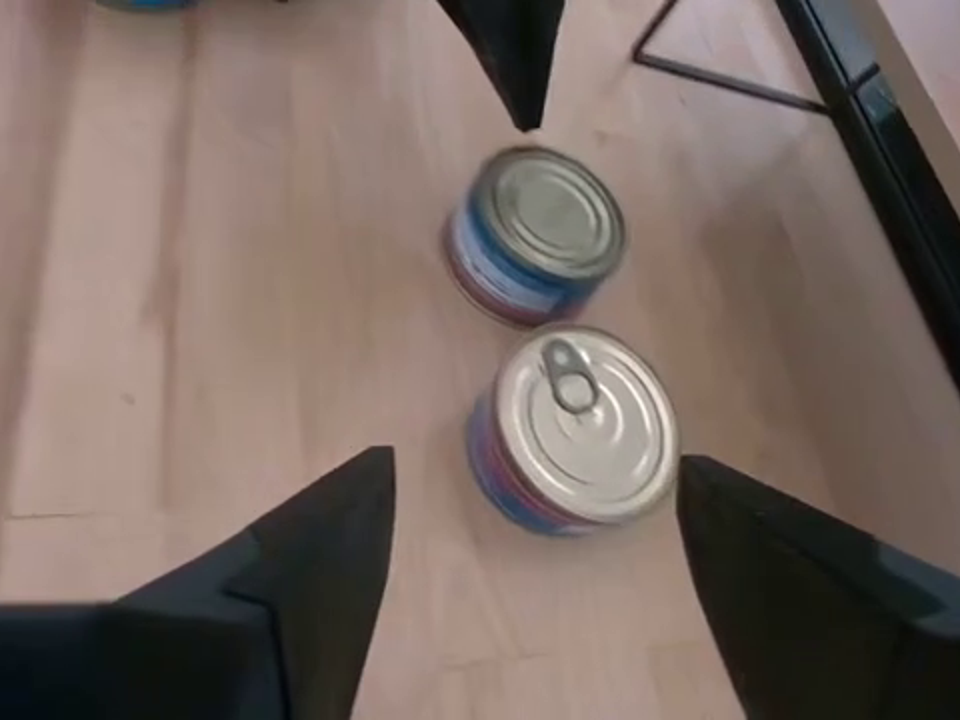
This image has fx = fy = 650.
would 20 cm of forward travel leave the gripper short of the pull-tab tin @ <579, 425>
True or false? false
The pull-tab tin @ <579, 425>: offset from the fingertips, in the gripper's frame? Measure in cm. right by 2.8; down by 5.9; forward by 14.0
